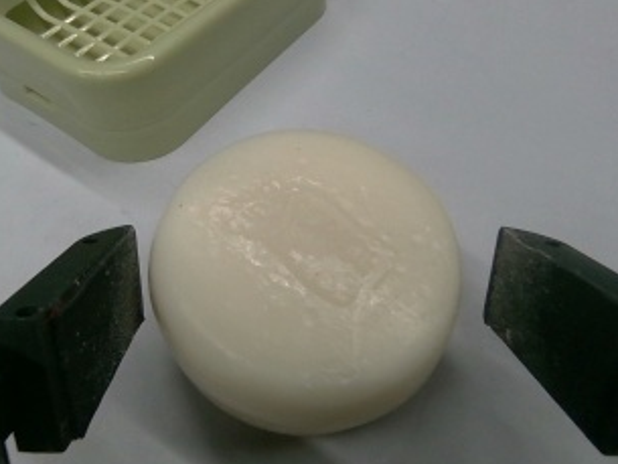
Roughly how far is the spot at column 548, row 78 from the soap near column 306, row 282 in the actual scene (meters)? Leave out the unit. 0.143
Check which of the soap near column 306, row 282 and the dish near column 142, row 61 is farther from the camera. dish
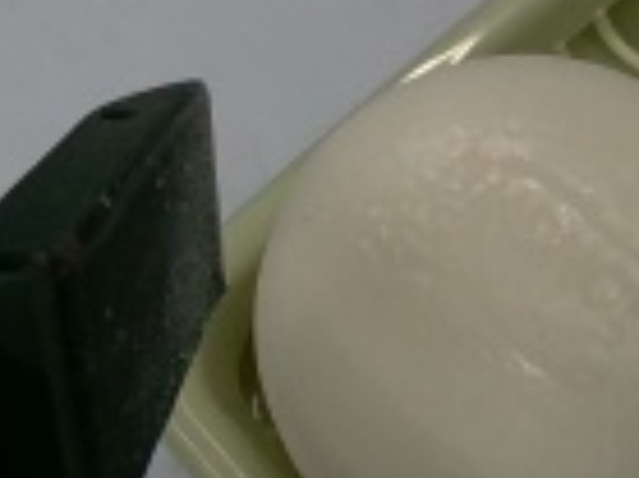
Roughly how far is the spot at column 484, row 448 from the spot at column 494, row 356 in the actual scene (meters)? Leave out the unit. 0.010
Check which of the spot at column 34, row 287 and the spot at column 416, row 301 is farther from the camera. spot at column 416, row 301
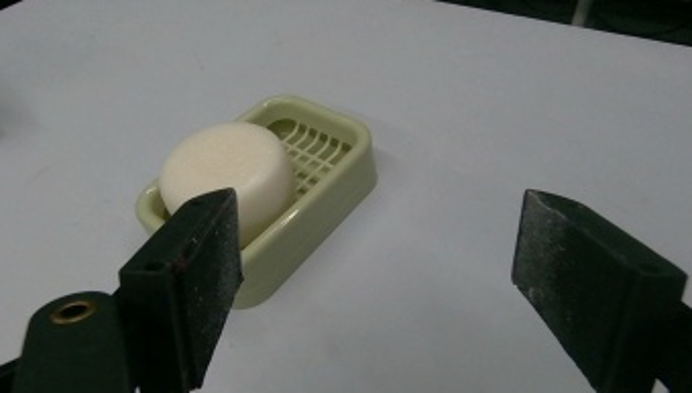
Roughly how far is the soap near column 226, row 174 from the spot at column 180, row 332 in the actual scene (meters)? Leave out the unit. 0.147
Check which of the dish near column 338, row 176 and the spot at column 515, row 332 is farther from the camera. dish near column 338, row 176
